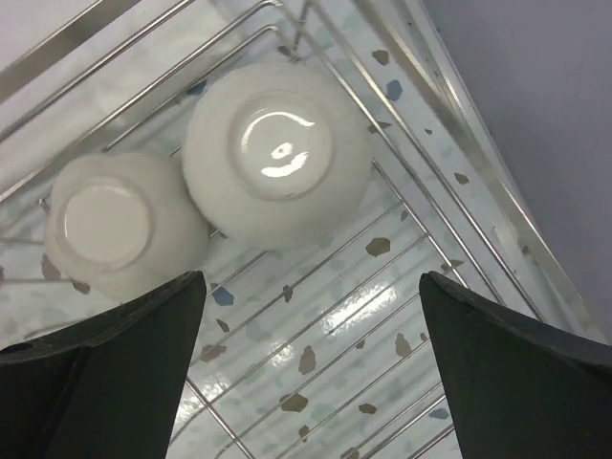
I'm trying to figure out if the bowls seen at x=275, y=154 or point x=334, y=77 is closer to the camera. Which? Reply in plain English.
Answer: It looks like the bowls seen at x=275, y=154 is nearer.
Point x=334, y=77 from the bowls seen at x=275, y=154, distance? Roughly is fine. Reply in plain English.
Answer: Just about 5 inches.
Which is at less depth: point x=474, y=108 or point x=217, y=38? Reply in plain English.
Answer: The nearer one is point x=217, y=38.
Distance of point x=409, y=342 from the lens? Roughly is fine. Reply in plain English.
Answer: It's roughly 11 inches from the lens.
